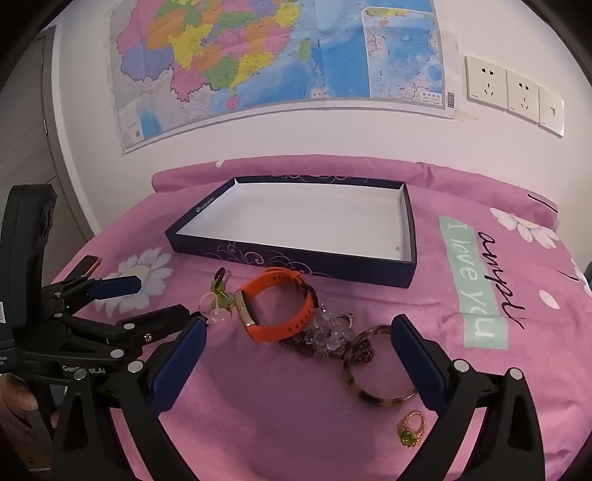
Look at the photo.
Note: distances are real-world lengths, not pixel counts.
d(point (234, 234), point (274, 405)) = 219 mm.
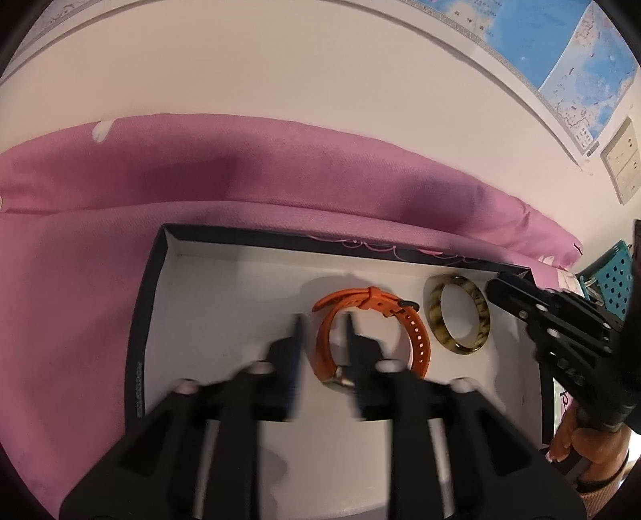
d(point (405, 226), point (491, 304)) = 112 mm.
